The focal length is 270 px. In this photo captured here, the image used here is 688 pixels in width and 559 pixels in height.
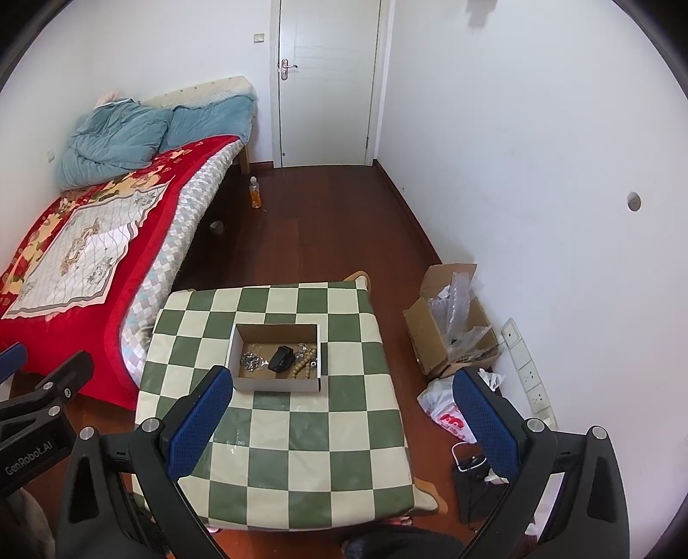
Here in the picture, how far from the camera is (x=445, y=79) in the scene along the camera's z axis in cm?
93.4

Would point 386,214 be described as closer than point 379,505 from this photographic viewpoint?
No

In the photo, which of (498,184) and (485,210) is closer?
(498,184)

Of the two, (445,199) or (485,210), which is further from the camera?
(445,199)

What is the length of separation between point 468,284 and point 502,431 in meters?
1.052

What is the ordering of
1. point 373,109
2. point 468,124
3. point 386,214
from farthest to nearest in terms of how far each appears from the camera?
1. point 373,109
2. point 386,214
3. point 468,124

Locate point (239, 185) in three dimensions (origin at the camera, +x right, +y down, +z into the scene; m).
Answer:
(-0.852, -0.882, 1.958)

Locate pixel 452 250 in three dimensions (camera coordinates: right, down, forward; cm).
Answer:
(53.9, -20.2, 120.5)

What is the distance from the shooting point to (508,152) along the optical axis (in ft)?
2.295

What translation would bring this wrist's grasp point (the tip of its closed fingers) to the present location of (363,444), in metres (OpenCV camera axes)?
(0.040, 0.246, 0.305)

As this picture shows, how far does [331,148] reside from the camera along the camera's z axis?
7.079 ft

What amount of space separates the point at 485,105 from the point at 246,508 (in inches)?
55.17

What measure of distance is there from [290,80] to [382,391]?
225.2 cm

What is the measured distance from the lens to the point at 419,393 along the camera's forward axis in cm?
94.3

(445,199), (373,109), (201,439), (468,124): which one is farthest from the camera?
(373,109)

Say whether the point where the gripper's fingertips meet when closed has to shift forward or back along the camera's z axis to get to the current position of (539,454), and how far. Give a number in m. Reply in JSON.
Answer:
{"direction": "back", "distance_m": 0.078}

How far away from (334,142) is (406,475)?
2.415m

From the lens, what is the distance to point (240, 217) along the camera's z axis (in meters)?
1.653

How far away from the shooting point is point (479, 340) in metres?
0.871

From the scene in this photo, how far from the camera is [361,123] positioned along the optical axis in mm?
1994

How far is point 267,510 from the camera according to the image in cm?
33.3

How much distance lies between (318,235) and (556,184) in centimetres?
126.7

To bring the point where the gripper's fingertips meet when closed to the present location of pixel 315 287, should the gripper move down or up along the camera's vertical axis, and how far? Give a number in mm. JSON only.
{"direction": "up", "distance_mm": 48}

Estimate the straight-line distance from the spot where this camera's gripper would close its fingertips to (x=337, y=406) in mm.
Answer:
398

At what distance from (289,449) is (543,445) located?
46.4 centimetres

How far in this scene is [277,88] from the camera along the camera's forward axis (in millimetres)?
1637

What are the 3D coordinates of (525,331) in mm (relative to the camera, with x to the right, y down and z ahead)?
(620, 133, 735)
